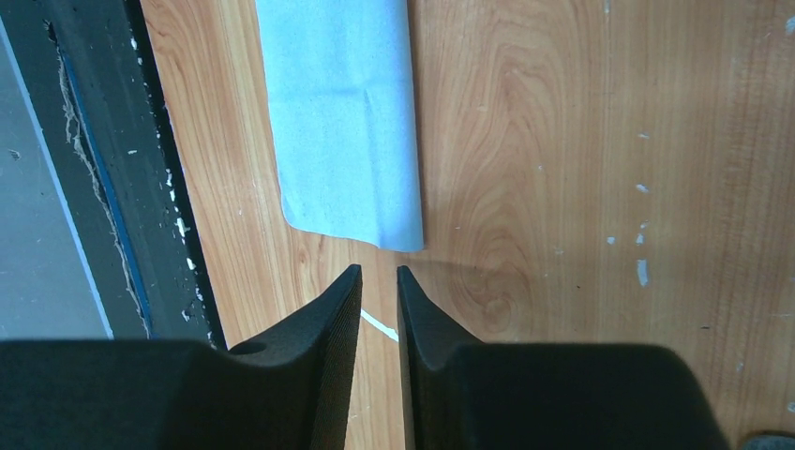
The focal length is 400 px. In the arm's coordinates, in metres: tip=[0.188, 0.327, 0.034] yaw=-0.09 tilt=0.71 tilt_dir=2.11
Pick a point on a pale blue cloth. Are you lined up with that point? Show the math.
Pale blue cloth: pixel (335, 42)
Where the gripper would land if lowered vertically: (399, 258)
Offset right in the image ≈ -0.024 m
Offset up in the image ≈ 0.082 m
Image right, in the arm's axes = (cos(yaw), sin(yaw)) = (cos(-0.09), sin(-0.09)) = (0.996, -0.090)
Image up, in the arm's axes = (-sin(yaw), cos(yaw)) = (0.090, 0.996)
Move = offset right × image right + offset up × image up = -0.024 × (0.996, -0.090) + 0.082 × (0.090, 0.996) = (-0.017, 0.084) m
Goal = tip + move = (0.188, 0.327) + (-0.017, 0.084) = (0.171, 0.411) m
Length of the move = √((-0.017)² + 0.084²) = 0.086 m
Lined up (within 0.02 m)? 0.086 ≥ 0.02, so no
